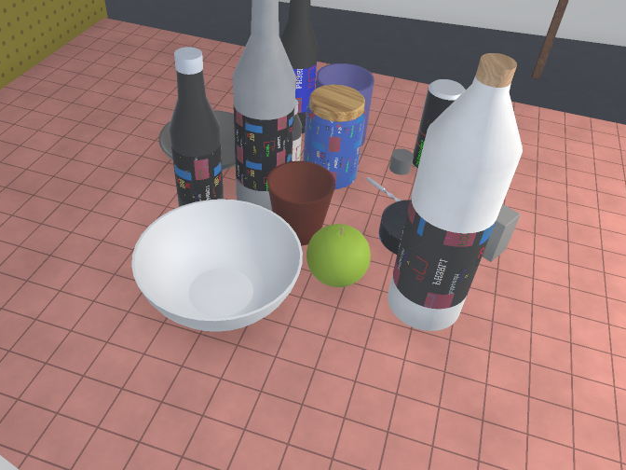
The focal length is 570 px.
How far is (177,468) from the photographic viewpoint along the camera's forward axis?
528mm

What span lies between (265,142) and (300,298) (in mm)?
197

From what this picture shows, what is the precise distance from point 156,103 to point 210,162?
0.337 meters

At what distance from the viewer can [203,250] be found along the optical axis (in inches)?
27.94

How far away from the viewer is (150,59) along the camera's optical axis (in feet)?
3.553

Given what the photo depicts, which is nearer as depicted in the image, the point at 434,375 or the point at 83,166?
the point at 434,375

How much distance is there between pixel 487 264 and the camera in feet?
2.454

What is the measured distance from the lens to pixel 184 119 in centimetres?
65.7

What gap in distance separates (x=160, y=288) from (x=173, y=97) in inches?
17.95

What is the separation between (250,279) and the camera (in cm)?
69.5

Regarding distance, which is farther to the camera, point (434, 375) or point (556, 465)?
point (434, 375)

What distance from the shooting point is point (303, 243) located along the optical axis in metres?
0.747

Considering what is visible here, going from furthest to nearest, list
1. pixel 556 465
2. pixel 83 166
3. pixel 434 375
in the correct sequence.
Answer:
pixel 83 166
pixel 434 375
pixel 556 465

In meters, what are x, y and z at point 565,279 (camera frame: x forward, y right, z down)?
(0.738, 0.323, 0.057)

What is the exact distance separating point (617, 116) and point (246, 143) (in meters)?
2.410

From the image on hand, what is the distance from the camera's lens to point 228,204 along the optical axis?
27.67 inches

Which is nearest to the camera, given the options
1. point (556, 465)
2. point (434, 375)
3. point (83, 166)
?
point (556, 465)

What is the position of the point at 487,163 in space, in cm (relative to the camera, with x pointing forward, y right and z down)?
(50.2, 15.2, -6.2)

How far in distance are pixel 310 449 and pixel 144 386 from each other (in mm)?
181

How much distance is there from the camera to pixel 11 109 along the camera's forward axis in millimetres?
931

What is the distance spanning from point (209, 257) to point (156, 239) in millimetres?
71

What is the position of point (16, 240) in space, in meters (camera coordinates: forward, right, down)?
(0.722, -0.375, 0.006)
